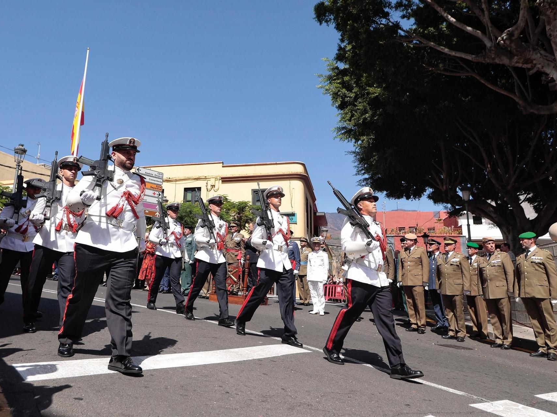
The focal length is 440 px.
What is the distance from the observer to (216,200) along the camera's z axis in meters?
8.02

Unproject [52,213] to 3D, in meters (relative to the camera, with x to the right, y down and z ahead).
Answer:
(-2.97, 0.07, 5.66)

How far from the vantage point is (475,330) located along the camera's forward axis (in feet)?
30.6

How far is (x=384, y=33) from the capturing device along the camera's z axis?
12.0 m

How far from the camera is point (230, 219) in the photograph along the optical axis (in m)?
32.6

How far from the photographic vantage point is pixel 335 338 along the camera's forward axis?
5.18 meters

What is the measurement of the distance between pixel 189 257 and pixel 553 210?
14539 millimetres

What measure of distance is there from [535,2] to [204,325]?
32.9 ft

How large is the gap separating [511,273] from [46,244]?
315 inches

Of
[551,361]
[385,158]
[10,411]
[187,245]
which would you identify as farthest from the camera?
[385,158]

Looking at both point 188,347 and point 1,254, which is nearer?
point 188,347

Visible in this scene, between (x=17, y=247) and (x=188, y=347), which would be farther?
(x=17, y=247)

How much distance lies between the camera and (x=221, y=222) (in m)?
8.03

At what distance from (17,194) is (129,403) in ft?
14.8

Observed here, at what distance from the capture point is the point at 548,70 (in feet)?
32.5

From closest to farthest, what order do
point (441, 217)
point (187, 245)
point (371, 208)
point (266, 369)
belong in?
point (266, 369) → point (371, 208) → point (187, 245) → point (441, 217)

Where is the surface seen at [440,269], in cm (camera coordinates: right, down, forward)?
(348, 133, 955)

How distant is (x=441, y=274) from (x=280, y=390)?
263 inches

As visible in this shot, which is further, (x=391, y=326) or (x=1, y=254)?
(x=1, y=254)

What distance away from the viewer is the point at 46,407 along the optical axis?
2805 mm

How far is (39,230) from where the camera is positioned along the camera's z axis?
570 centimetres

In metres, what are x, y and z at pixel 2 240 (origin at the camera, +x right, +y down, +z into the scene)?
(-4.01, 0.47, 6.23)

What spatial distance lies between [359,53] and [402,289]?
6881 millimetres
